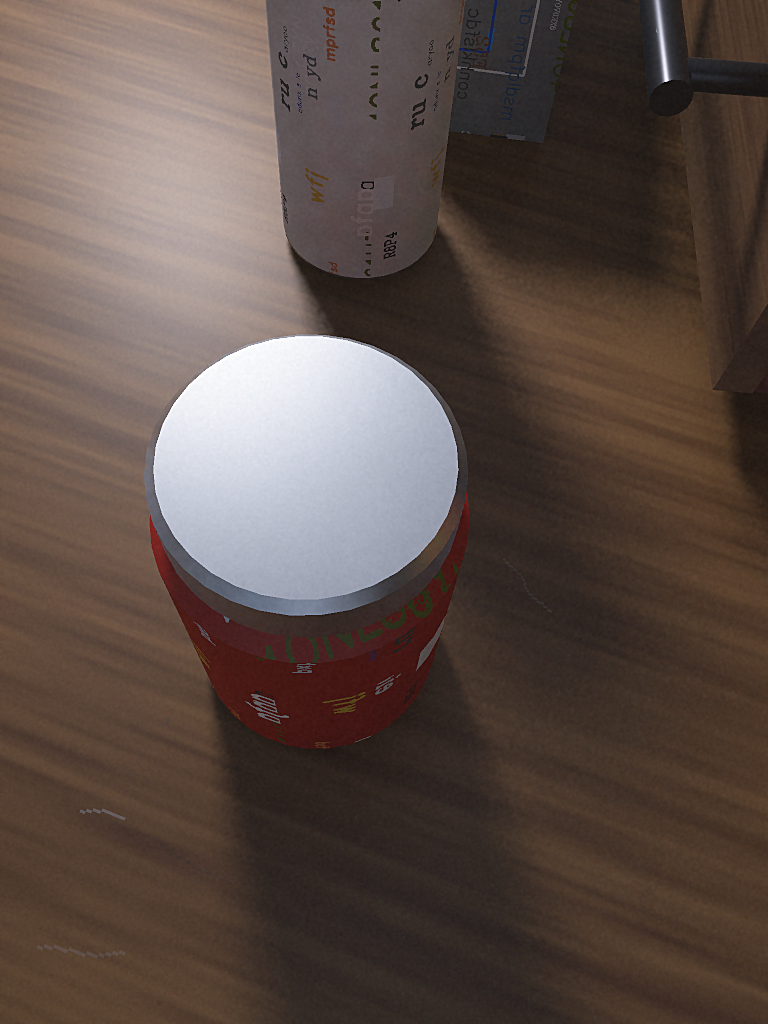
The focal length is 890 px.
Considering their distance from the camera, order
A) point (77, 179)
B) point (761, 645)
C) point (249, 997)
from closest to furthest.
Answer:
1. point (249, 997)
2. point (761, 645)
3. point (77, 179)

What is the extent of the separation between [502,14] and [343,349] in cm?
18.7

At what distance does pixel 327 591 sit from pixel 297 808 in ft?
0.328

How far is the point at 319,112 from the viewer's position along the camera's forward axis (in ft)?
0.794

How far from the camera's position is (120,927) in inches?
8.28

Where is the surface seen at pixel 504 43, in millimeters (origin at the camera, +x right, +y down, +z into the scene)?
(41, -158, 301)

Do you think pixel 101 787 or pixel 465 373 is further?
pixel 465 373

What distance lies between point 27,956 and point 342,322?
0.654 ft

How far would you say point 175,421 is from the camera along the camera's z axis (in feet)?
0.524

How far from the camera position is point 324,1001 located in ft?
0.673

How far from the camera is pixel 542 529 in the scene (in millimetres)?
262

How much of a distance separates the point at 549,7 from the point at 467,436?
14.3 cm

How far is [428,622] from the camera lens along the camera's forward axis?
0.565 feet

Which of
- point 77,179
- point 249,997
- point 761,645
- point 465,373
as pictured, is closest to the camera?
point 249,997

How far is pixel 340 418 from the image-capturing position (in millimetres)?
161

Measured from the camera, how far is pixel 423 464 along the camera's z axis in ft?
0.518

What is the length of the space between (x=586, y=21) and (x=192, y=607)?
324 millimetres

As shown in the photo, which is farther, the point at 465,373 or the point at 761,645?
the point at 465,373

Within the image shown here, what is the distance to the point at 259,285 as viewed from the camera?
0.299m

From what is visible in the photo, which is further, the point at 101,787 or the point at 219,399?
the point at 101,787

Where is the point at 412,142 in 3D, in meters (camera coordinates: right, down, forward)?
(0.008, -0.105, 0.252)

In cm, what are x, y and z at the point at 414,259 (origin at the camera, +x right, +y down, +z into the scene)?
(1.0, -8.5, 29.9)
